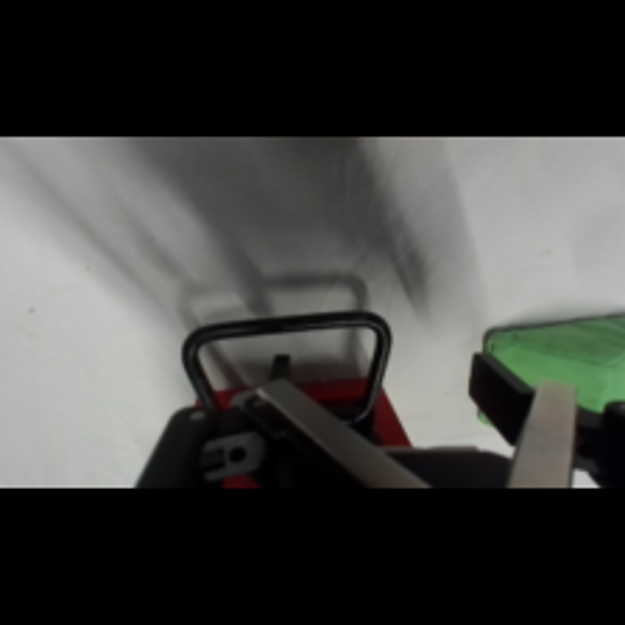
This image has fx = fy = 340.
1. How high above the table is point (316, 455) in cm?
~11.3 centimetres.
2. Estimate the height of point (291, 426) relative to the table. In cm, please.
~10.3 centimetres.
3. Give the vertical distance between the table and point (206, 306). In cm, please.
~0.0 centimetres.
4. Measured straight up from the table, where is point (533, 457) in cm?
~12.4 centimetres.
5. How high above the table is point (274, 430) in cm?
~10.0 centimetres.
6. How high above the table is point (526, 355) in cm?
~2.0 centimetres.
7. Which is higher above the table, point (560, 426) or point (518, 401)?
Point (560, 426).
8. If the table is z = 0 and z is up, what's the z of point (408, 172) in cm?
~0.0 centimetres.
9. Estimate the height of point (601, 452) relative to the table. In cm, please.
~11.2 centimetres.
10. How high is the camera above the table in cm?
~16.9 centimetres.
